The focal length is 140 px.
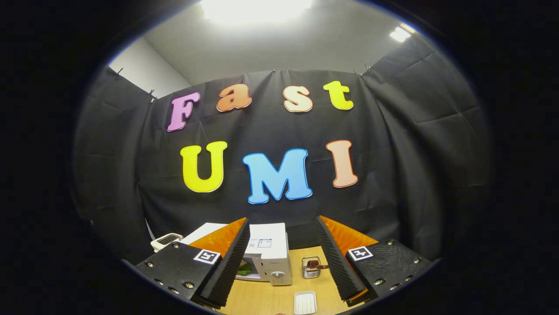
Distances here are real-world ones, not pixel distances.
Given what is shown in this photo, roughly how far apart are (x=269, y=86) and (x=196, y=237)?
103.1 centimetres

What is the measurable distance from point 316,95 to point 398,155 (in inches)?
27.46

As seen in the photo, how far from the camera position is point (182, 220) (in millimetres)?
642

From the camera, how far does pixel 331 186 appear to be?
727mm

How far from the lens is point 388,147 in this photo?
0.712m

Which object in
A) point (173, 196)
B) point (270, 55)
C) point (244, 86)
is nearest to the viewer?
point (173, 196)

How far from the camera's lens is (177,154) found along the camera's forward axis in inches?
27.64

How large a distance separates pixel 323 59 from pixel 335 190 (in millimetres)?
1973

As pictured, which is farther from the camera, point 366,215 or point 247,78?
point 247,78

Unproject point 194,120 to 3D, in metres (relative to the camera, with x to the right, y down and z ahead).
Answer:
(-0.550, -0.293, 0.744)

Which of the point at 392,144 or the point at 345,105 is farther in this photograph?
the point at 345,105

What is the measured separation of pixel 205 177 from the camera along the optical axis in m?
0.698

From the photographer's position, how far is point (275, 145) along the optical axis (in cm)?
75.1

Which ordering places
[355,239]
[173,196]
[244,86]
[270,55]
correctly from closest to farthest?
1. [355,239]
2. [173,196]
3. [244,86]
4. [270,55]

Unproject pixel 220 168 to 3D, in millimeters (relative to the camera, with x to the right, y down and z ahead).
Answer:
(-323, 48, 706)

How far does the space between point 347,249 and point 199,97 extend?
108.4cm

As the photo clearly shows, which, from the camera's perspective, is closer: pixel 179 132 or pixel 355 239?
pixel 355 239

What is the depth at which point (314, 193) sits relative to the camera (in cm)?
71.7

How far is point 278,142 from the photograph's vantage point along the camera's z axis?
75.5cm

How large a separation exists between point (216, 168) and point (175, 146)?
1.176ft

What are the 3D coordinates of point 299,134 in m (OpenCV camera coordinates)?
(0.111, -0.167, 0.771)

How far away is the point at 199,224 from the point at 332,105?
1188mm

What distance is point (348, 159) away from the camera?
0.751 m
